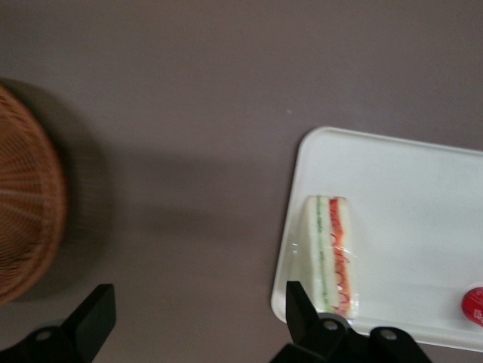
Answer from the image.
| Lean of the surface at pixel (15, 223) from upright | 87 deg |
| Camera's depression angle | 82 deg |
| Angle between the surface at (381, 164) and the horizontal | 1 deg |
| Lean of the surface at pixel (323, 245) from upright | 39 deg |
